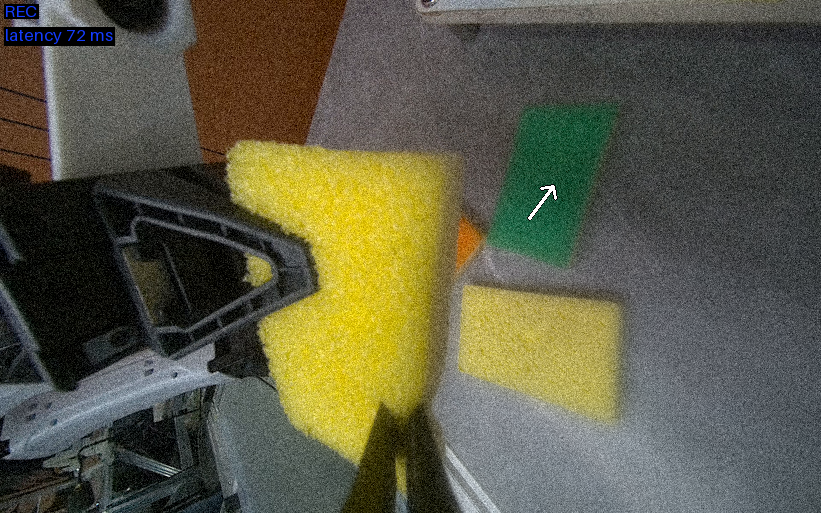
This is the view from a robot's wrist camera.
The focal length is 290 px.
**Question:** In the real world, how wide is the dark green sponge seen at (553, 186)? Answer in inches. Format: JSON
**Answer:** {"value_in": 2.7}

